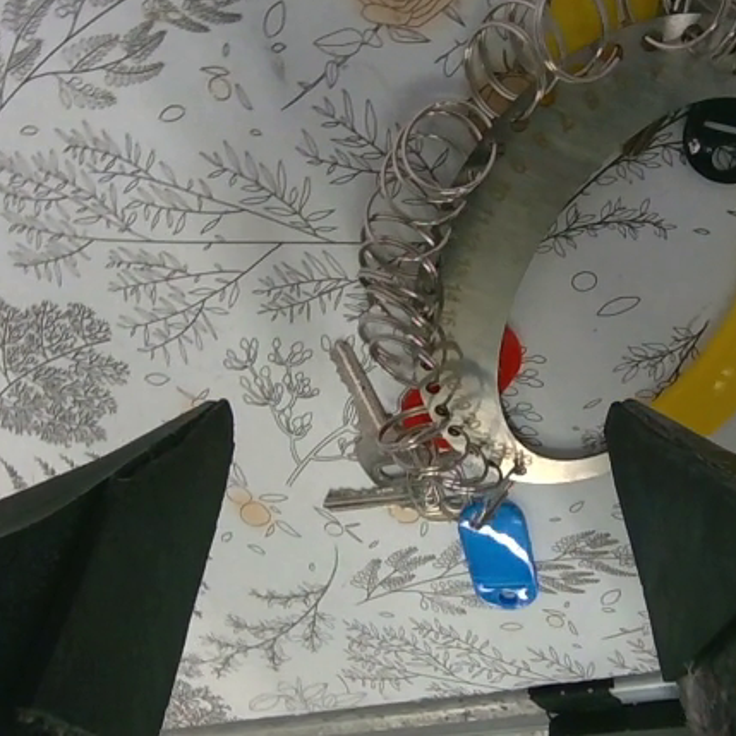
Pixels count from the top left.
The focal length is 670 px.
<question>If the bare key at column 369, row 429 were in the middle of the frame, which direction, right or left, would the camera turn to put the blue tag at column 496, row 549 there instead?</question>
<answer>right</answer>
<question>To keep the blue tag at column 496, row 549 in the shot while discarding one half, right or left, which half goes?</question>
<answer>left</answer>
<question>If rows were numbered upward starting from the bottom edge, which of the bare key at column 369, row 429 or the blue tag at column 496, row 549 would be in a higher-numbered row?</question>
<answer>the bare key</answer>
